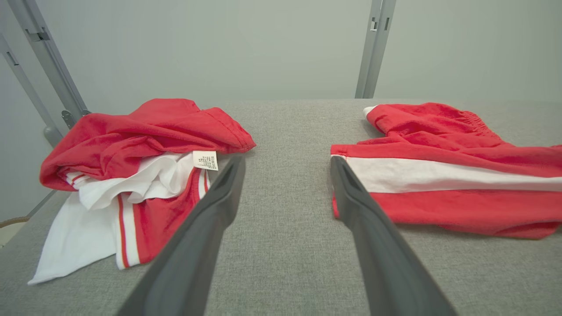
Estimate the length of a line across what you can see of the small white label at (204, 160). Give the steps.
Physical size: about 2.5 cm
Edges: (194, 160), (217, 160)
Apparent size = 217 - 194 = 23 px
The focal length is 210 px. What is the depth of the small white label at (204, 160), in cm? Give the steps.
Depth = focal length * physical size / apparent size = 210 * 2.5 / 23 = 22.8 cm
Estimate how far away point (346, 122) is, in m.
0.350
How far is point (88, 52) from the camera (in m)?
0.635
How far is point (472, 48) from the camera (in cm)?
68.8
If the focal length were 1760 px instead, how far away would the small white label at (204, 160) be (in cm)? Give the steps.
Depth = focal length * physical size / apparent size = 1760 * 2.5 / 23 = 191.3 cm
